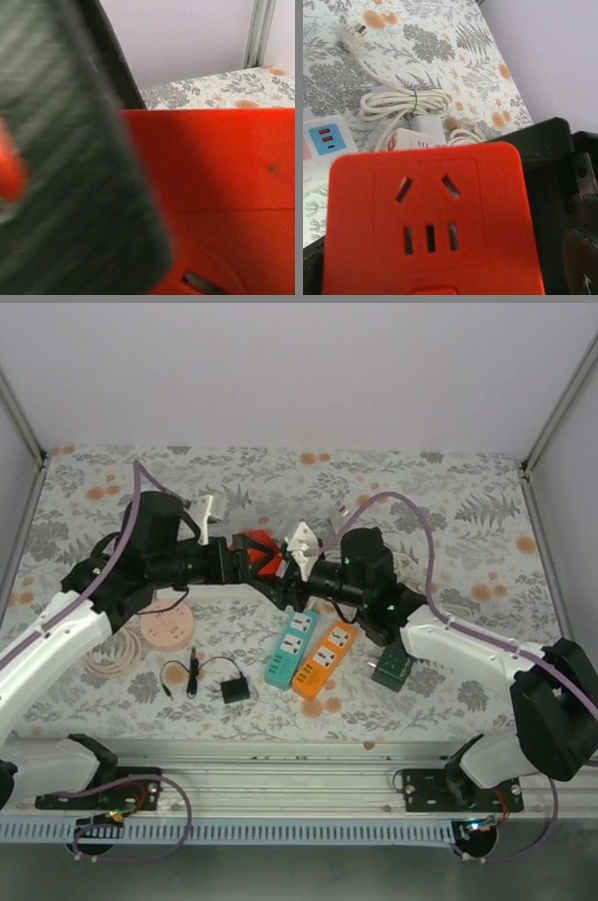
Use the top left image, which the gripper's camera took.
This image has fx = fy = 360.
Question: Compared with the surface at (21,100), is the cube at (243,186) farther from the camera?
Answer: Yep.

Question: Compared with the surface at (154,45), is the surface at (113,225) farther from the camera?
Answer: Nope.

Question: Compared with the surface at (75,81), is the surface at (261,81) farther from the camera?
Answer: Yep.

Question: Report the depth value at the surface at (56,2).
Answer: 3 centimeters.

Question: how far is the cube at (243,186) from the surface at (56,2) in real life
Answer: 4 centimeters.

Question: Where along the depth axis is the surface at (43,286), counting from the camera?
Answer: 3 centimeters.

Question: How far do you reckon the surface at (261,81) is from the surface at (154,45)?
Answer: 22 centimeters.

